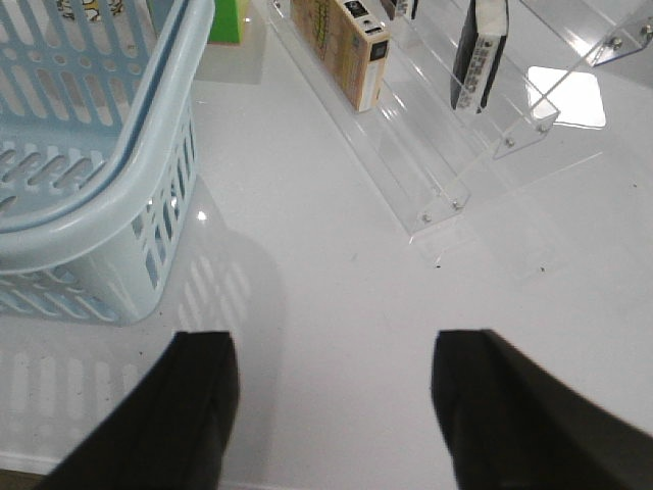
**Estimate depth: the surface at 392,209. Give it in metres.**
0.448 metres

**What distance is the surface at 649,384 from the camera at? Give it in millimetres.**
382 millimetres

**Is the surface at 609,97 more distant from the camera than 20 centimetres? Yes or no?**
yes

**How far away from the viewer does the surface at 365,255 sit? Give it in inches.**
16.6 inches

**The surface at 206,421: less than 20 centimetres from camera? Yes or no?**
yes

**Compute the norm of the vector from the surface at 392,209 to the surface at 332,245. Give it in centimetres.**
6.6 centimetres

